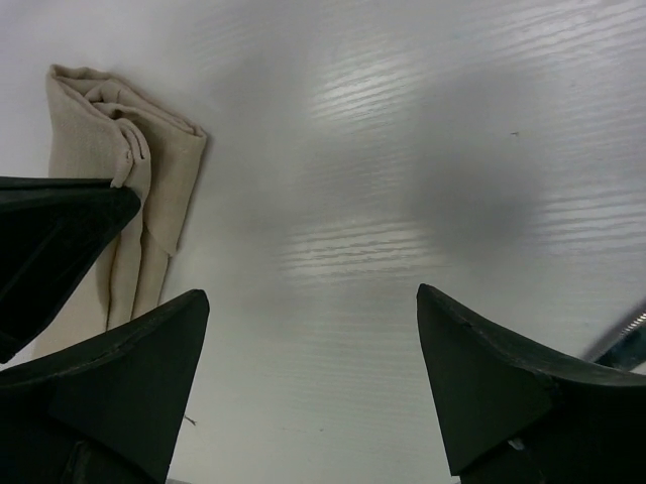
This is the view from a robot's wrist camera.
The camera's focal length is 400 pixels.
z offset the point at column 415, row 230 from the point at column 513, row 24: 4 centimetres
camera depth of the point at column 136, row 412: 9 centimetres
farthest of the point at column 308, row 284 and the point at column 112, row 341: the point at column 308, row 284
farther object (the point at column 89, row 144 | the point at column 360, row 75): the point at column 89, row 144
